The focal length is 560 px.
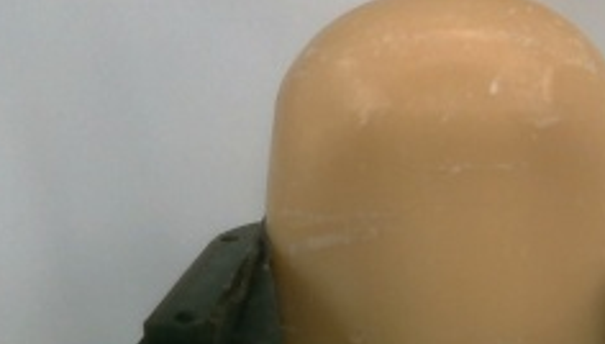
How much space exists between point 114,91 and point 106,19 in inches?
0.83

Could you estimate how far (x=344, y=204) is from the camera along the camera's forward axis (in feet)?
0.261

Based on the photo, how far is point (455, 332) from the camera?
7.6 cm

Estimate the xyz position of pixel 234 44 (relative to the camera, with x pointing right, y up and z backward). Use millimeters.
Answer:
(-18, 34, -160)

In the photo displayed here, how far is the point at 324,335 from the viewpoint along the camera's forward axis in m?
0.083

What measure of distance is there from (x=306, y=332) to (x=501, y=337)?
29 millimetres

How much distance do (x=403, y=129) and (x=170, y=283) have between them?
0.308 feet

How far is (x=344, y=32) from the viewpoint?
0.084m

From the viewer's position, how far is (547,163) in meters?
0.074

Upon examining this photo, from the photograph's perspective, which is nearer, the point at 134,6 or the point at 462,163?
the point at 462,163

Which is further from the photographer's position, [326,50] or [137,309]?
[137,309]

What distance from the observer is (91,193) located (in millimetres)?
158

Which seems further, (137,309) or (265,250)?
(137,309)

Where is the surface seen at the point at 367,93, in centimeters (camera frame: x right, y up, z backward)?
(0.9, 1.1, -7.8)

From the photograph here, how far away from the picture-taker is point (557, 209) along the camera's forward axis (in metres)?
0.075

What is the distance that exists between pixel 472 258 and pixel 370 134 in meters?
0.022

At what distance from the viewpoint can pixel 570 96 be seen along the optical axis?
2.98 inches

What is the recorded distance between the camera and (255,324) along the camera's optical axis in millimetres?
83

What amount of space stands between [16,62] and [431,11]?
13.2cm

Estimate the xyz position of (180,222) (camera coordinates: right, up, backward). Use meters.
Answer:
(-0.031, -0.013, -0.152)
